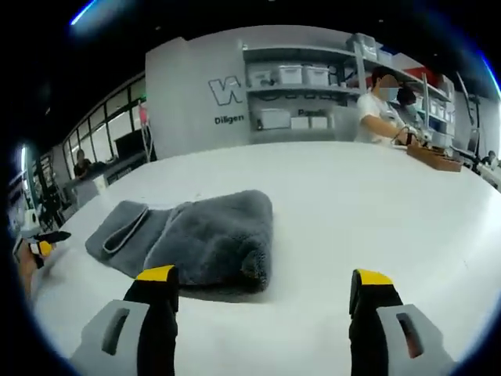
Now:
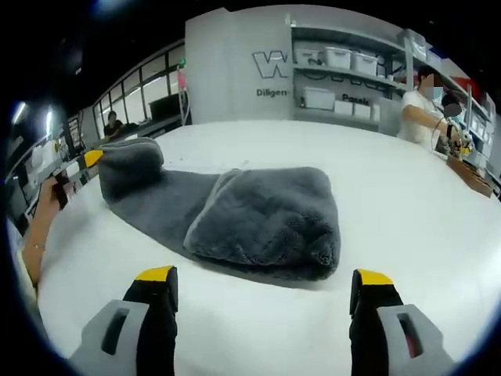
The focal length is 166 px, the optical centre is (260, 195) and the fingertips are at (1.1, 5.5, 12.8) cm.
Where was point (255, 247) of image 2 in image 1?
[195, 269]
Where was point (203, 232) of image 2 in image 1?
[156, 261]
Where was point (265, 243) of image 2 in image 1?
[203, 264]
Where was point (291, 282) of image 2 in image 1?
[234, 297]
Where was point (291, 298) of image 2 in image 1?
[236, 312]
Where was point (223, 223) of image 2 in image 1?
[171, 252]
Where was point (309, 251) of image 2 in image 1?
[239, 268]
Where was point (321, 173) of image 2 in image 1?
[259, 194]
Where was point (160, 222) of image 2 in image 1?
[124, 256]
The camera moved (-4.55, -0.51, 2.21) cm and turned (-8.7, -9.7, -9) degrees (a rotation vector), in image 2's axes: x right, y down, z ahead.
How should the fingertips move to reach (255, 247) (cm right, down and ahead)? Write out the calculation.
Match in image 1: (195, 269)
Lens distortion: too large to triangulate
Depth by eye ≈ 14.8 cm
Right of the camera ≈ -0.4 cm
Down from the camera ≈ 4.9 cm
From the fingertips = (right, down, depth) - fingertips = (-0.4, 4.9, 14.8) - (1.1, 5.5, 12.8) = (-1.5, -0.6, 2.0) cm
Between the fingers? no
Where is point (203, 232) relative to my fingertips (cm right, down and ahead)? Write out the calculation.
Match in image 1: (156, 261)
Lens distortion: too large to triangulate
Depth by eye ≈ 16.6 cm
Right of the camera ≈ -6.0 cm
Down from the camera ≈ 4.0 cm
From the fingertips = (right, down, depth) - fingertips = (-6.0, 4.0, 16.6) - (1.1, 5.5, 12.8) = (-7.1, -1.5, 3.8) cm
Between the fingers? no
